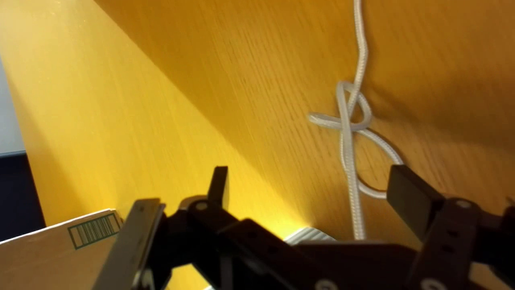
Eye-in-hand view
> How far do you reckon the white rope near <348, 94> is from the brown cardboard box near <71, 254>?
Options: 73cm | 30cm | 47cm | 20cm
47cm
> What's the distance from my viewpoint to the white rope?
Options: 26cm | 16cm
26cm
